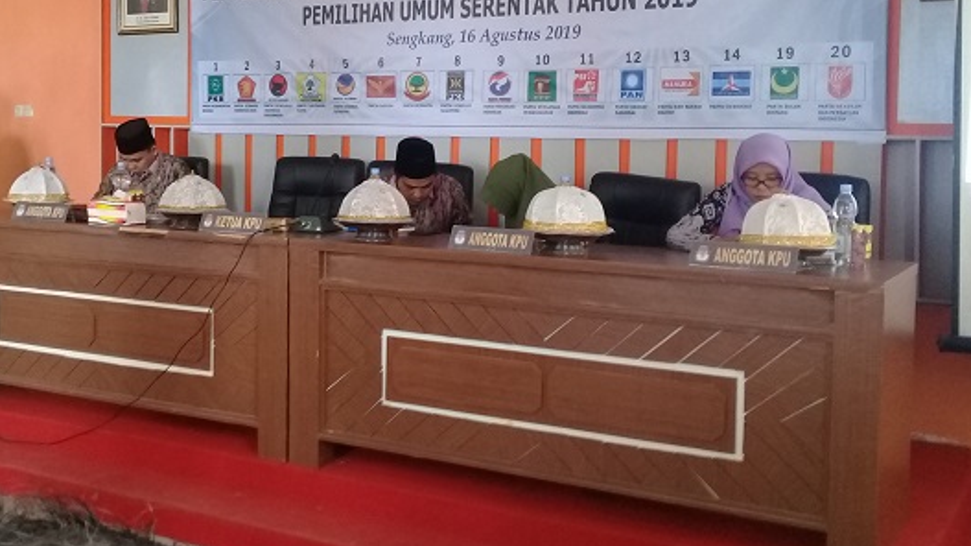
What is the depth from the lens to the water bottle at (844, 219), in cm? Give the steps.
Edge pixels: (844, 183), (844, 265)
Actual span parallel to the image plane ≈ 24.0 cm
Span in pixels = 265 - 183 = 82 px
Focal length ≈ 1150 px
Distance = focal length * actual span / span in pixels = 1150 * 24.0 / 82 = 336.6 cm
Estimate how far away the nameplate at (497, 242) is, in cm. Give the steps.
Edge pixels: (449, 236), (535, 243)
Actual span parallel to the image plane ≈ 27.2 cm
Span in pixels = sqrt((535 - 449)^2 + (243 - 236)^2) = 86 px
Distance = focal length * actual span / span in pixels = 1150 * 27.2 / 86 = 363.7 cm
